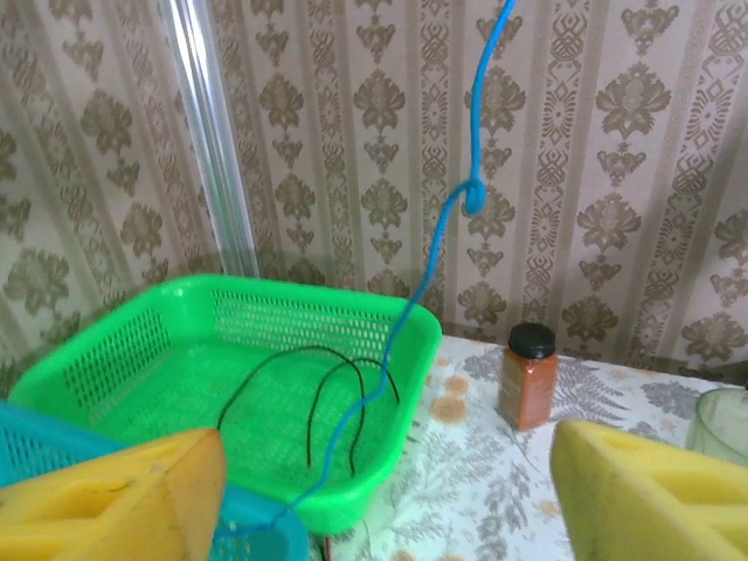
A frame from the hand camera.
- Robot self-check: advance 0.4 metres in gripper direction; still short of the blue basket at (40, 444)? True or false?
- False.
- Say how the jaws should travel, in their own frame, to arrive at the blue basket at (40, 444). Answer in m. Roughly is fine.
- 0.28 metres left, 0.21 metres down, 0.20 metres forward.
